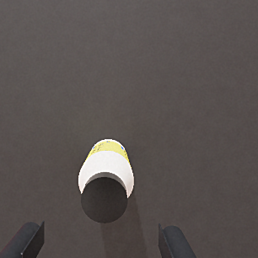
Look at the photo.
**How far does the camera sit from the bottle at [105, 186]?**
15 centimeters or so.

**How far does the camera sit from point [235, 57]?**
29 centimeters or so.

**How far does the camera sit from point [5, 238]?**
29 centimeters or so.

